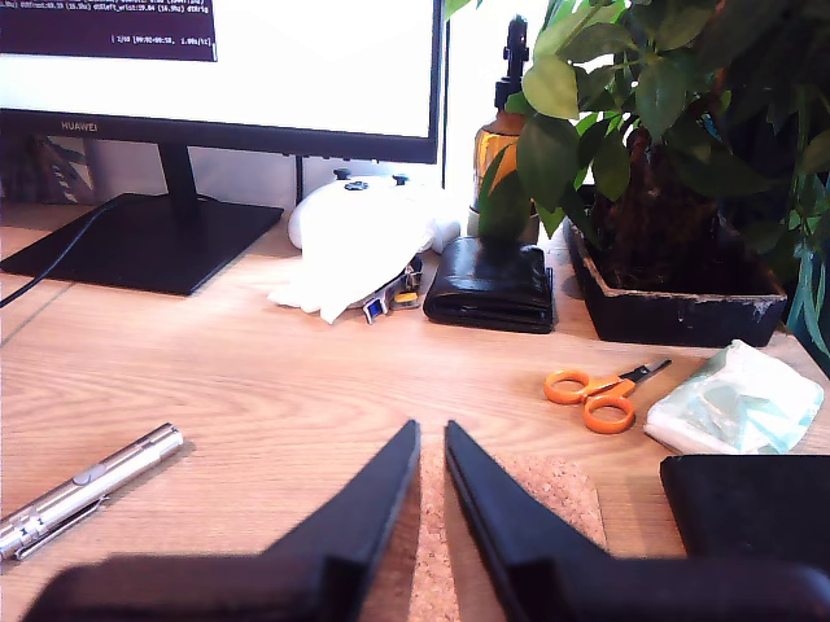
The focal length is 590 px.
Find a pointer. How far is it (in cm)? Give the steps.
Pixel: (90, 486)
Opposite edges: (74, 479), (95, 511)
Size in the image = sqrt((95 - 74)^2 + (511 - 479)^2) = 38 px
Actual size: about 1.9 cm
Depth = focal length * actual size / size in the image = 590 * 1.9 / 38 = 29.5 cm
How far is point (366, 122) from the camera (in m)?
0.403
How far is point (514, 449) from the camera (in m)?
0.322
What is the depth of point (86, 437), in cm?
32.8
